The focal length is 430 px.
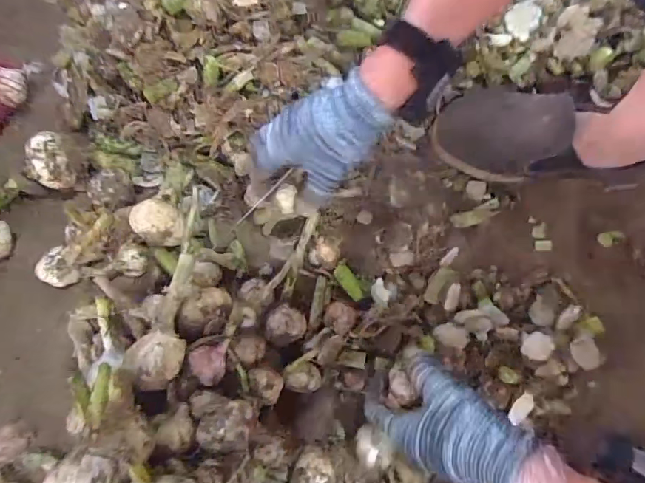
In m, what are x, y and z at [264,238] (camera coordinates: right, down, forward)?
(-0.065, -0.004, 0.478)

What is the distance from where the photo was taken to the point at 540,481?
27.7 cm

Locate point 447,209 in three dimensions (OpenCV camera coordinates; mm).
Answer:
(140, -36, 477)

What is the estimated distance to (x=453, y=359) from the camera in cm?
43.5

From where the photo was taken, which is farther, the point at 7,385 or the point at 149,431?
the point at 7,385

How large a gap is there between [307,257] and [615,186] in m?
0.354

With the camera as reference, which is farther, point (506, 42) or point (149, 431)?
point (506, 42)

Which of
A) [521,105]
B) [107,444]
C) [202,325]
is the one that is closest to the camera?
[107,444]

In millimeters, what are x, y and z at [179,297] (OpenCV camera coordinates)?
(-131, 51, 393)

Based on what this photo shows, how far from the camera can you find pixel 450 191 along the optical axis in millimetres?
480

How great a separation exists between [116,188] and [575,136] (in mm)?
477

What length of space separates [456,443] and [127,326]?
0.317 meters

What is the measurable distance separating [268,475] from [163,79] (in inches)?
15.80

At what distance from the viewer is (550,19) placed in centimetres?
48.4

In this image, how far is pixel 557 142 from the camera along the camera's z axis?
17.07 inches

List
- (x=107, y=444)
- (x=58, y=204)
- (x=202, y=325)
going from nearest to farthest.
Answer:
(x=107, y=444) → (x=202, y=325) → (x=58, y=204)

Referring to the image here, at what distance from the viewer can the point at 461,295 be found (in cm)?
44.1

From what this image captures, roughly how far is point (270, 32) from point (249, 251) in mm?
232

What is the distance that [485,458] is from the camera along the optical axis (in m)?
0.295

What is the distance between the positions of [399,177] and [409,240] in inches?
2.84

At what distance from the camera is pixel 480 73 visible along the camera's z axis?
48.7 cm

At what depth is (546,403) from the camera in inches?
16.95

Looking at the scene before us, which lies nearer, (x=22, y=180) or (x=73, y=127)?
(x=22, y=180)
